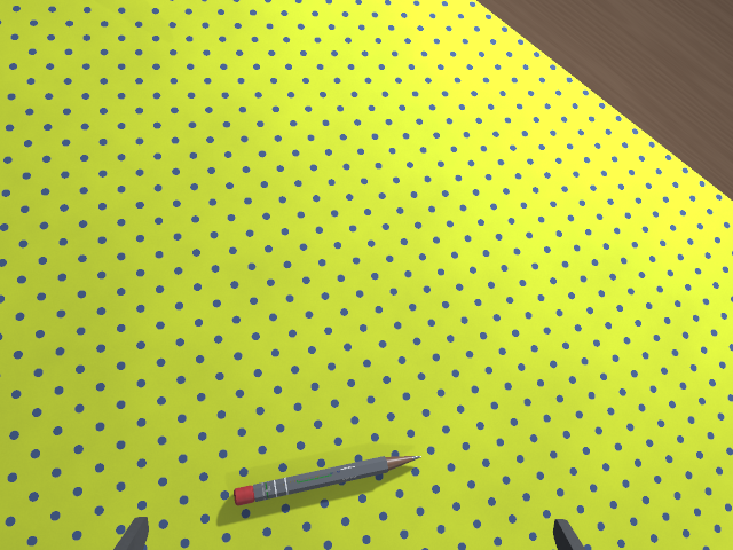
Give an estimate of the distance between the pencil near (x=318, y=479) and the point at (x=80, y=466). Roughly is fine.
5 inches

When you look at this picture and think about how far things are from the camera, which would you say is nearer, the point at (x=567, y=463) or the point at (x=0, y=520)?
the point at (x=0, y=520)

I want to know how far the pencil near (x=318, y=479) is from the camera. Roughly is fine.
13 inches

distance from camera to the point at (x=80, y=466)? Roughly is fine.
12 inches

